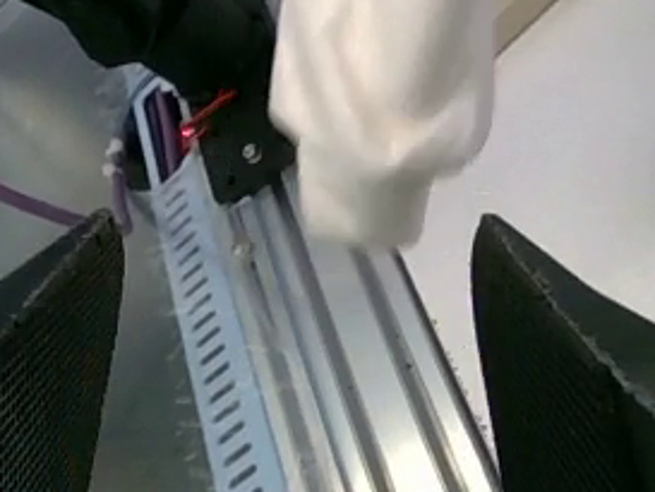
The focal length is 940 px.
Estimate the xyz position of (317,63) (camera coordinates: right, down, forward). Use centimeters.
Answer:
(-0.1, -2.8, 14.0)

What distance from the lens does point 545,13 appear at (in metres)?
0.426

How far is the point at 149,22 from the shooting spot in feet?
1.539

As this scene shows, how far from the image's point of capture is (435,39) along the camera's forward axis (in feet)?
0.401

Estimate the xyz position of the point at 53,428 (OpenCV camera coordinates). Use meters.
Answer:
(-0.031, 0.021, 0.111)

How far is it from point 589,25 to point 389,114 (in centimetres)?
30.4

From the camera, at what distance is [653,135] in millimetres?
371

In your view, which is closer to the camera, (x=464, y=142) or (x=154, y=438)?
(x=464, y=142)

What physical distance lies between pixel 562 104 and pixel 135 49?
0.729ft

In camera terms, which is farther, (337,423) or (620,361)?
(337,423)

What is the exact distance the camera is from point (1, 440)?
9.3cm

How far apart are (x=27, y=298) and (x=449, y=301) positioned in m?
0.313

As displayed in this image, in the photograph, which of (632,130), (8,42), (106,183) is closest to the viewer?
(632,130)

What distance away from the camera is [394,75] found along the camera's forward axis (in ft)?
0.422

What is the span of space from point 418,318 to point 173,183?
20.6cm

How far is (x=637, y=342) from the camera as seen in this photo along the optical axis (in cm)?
9.6

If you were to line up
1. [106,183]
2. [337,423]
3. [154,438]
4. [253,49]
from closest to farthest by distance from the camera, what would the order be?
[337,423]
[154,438]
[253,49]
[106,183]

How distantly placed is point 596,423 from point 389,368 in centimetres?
32.8

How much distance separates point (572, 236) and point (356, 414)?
0.120 metres

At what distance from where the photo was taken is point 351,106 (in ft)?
0.450

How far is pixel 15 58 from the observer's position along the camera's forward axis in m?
0.762

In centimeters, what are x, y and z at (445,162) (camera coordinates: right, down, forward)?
(1.7, -1.2, 13.7)

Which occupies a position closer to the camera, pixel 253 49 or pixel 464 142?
pixel 464 142
